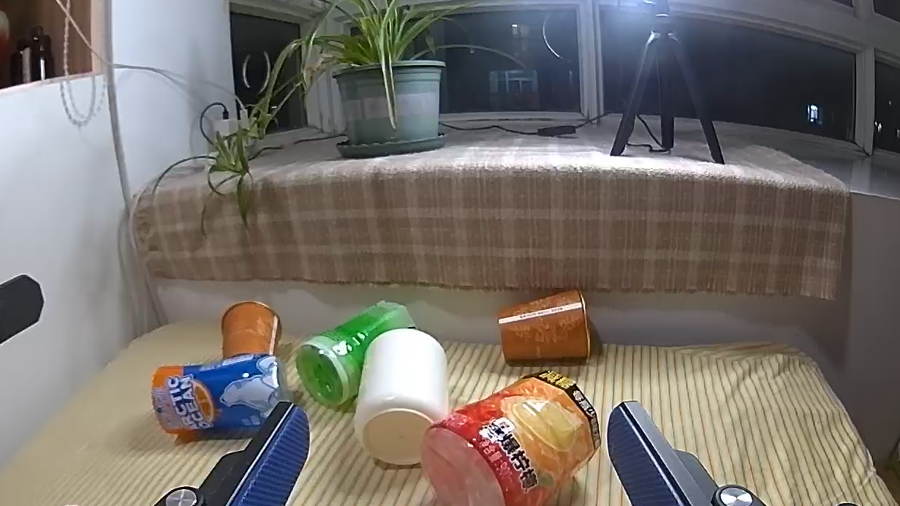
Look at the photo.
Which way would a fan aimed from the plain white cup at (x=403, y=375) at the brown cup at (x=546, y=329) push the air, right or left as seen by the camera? Right
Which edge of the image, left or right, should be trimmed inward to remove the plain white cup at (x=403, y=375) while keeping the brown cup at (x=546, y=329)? Left
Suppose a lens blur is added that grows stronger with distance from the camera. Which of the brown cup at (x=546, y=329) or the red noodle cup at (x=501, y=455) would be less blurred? The red noodle cup
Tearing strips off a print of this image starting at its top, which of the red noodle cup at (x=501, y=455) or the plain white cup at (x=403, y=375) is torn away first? The plain white cup
